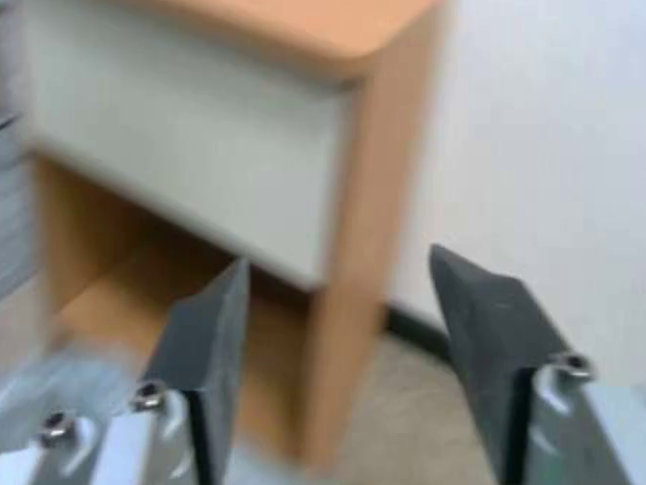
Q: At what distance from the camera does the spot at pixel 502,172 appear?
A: I'd estimate 656 millimeters.
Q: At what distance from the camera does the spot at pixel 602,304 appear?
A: I'd estimate 665 millimeters.
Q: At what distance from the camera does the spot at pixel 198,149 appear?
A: I'd estimate 425 millimeters.
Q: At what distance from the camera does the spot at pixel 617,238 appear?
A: I'd estimate 626 millimeters.
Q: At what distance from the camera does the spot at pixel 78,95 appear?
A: I'd estimate 464 millimeters.
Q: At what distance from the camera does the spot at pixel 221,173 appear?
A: I'd estimate 423 millimeters.
